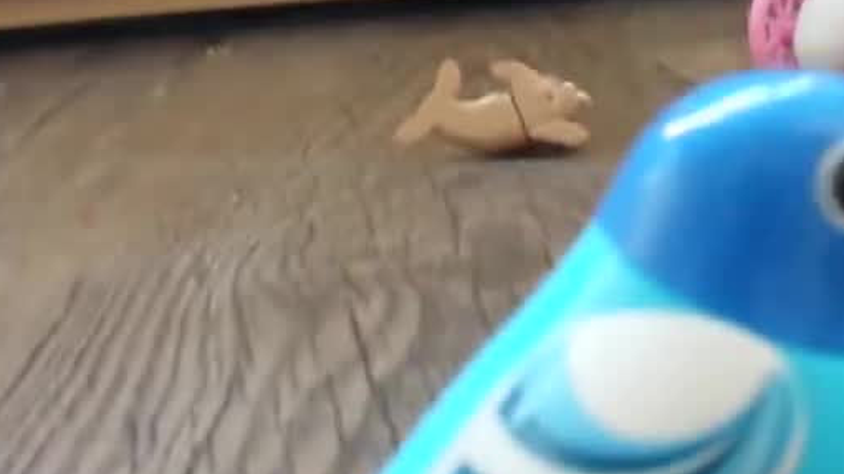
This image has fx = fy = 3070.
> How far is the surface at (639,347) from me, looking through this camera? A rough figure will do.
41 cm
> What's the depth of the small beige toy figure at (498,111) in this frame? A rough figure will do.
82 cm
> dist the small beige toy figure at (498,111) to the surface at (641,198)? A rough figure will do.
41 cm
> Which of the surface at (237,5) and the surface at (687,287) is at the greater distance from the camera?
the surface at (237,5)
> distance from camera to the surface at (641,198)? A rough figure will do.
42 cm
